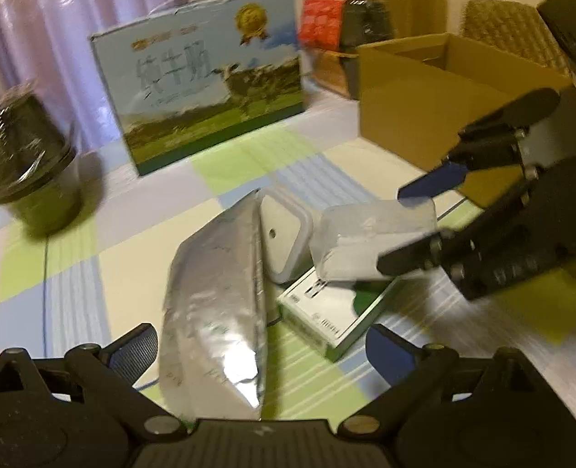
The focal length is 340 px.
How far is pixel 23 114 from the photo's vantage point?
26.2 centimetres

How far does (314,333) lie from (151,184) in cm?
29.8

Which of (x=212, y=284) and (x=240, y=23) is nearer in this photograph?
(x=212, y=284)

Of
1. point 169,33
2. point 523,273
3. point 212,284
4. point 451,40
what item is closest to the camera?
point 523,273

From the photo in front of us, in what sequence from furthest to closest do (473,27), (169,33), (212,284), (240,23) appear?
1. (473,27)
2. (240,23)
3. (169,33)
4. (212,284)

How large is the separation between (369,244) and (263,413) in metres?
0.13

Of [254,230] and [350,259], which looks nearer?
[350,259]

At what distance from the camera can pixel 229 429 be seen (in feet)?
0.19

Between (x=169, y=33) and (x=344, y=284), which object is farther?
(x=169, y=33)

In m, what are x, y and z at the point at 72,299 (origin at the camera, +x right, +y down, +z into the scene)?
(-0.207, 0.062, 0.278)

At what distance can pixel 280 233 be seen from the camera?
10.04 inches

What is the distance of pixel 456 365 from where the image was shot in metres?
0.08

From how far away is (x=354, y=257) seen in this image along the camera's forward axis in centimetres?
21.9

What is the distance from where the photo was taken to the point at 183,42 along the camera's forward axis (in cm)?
34.9

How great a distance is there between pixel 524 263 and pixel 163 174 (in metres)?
0.41

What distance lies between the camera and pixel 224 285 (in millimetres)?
218

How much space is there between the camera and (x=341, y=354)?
0.733ft

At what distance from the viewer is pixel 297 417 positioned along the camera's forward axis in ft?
0.65

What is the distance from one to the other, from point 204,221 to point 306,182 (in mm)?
120

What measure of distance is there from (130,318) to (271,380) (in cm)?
13.2

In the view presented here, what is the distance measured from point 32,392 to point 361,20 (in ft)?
1.80

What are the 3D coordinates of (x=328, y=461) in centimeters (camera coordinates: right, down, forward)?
(0.8, 3.9, 5.0)

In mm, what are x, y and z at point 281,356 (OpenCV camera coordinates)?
(-4, 87, 233)
